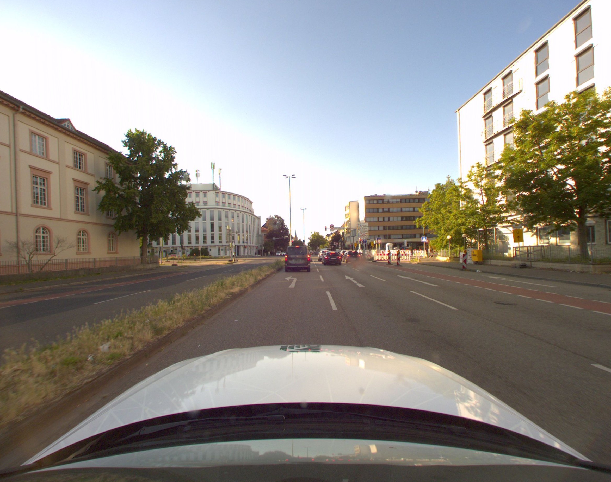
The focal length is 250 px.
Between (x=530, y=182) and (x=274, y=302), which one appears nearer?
(x=274, y=302)

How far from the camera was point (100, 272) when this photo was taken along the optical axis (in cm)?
2046

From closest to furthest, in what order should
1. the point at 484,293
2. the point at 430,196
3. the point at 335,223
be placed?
1. the point at 484,293
2. the point at 430,196
3. the point at 335,223

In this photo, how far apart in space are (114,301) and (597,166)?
21.9 meters

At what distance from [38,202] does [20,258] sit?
4.76 metres

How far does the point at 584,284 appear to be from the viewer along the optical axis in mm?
11046

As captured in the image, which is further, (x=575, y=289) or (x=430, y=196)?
(x=430, y=196)

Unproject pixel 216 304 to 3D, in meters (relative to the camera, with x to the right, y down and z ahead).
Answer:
(-2.29, 1.62, 6.37)

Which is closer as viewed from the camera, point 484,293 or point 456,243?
point 484,293

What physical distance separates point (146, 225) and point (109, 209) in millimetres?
5099

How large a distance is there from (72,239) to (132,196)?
21.2ft

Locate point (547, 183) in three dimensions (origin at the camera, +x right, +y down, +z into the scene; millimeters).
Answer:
(13424, -3142, 14610)

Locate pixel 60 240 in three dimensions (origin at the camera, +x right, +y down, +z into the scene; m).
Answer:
(-21.35, 0.00, 21.33)

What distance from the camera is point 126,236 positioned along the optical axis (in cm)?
2933

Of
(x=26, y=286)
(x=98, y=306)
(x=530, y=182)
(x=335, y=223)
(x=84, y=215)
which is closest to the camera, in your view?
(x=98, y=306)

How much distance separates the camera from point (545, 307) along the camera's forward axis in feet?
21.3

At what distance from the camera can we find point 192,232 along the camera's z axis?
257ft

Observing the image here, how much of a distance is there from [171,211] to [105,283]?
56.7 ft

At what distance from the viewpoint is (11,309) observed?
24.4 feet

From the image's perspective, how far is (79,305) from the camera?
302 inches

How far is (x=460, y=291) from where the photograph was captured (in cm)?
900

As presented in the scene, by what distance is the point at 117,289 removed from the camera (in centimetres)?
1155

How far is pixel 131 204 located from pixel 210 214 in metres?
54.7
